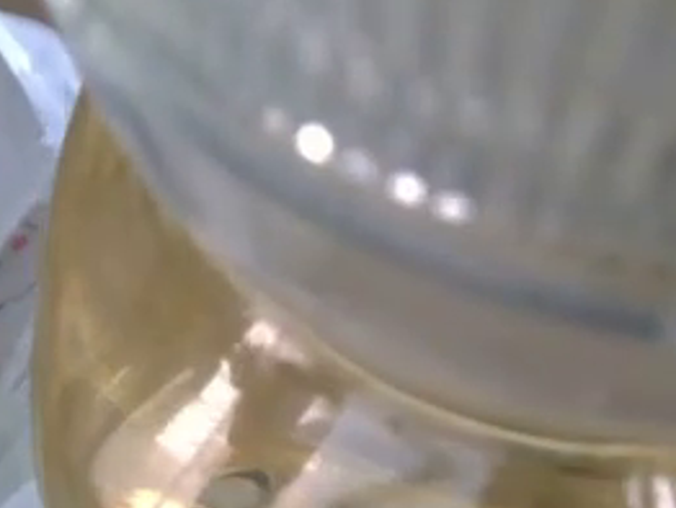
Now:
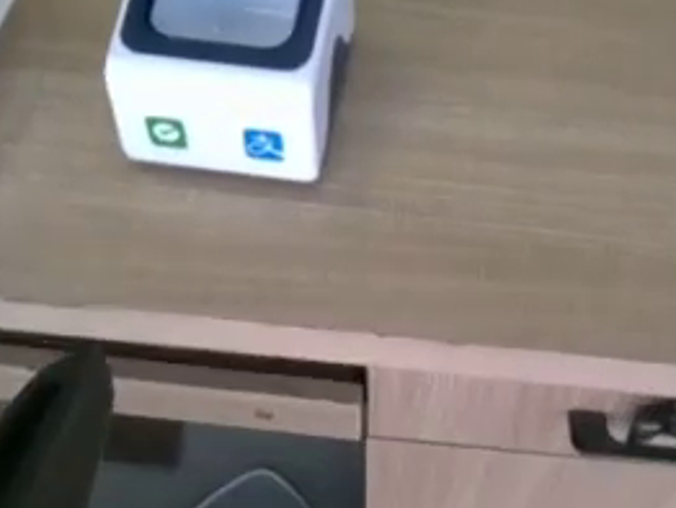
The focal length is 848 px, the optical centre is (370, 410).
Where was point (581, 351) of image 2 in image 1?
out of view
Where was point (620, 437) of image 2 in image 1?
out of view
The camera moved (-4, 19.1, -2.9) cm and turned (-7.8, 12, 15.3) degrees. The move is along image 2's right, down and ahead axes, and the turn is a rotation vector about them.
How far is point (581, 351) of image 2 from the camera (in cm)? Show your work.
In image 1: out of view, so can't triangulate
Depth by eye: about 36.5 cm
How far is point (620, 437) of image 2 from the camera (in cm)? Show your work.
In image 1: out of view, so can't triangulate
Depth by eye: about 44.8 cm
